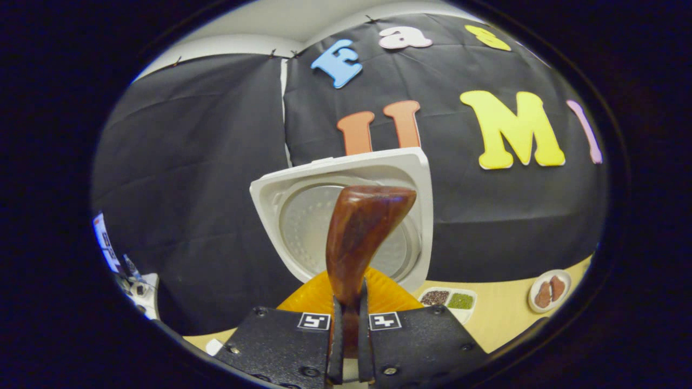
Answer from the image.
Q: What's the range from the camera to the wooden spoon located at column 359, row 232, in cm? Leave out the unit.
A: 7.2
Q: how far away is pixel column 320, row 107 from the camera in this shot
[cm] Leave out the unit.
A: 65.2
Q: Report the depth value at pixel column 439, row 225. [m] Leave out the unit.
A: 0.537
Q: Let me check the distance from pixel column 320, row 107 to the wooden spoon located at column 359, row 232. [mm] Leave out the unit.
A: 750
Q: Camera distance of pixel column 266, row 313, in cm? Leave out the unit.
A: 6.1
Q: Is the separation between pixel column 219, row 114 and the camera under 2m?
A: yes
